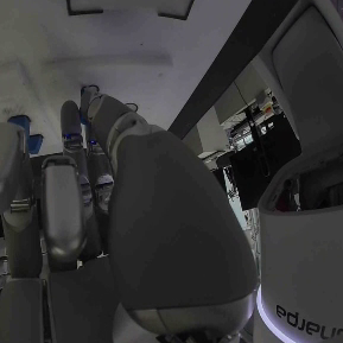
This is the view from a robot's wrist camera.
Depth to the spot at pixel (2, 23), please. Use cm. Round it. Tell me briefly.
Estimated at 4 centimeters.
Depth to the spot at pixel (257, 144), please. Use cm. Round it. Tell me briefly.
Estimated at 101 centimeters.
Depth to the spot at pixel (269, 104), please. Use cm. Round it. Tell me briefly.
Estimated at 81 centimeters.
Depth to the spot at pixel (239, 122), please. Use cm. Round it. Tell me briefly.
Estimated at 117 centimeters.
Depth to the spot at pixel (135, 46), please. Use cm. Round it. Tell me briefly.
Estimated at 11 centimeters.
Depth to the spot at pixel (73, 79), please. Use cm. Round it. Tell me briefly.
Estimated at 10 centimeters.
